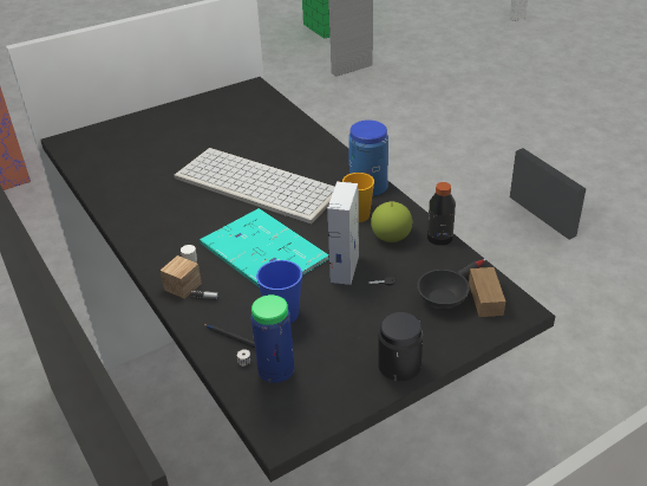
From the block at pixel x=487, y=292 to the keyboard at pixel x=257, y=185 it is 0.59 m.
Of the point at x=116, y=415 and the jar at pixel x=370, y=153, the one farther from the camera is the jar at pixel x=370, y=153.
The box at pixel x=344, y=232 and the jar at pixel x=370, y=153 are 0.29 m apart.
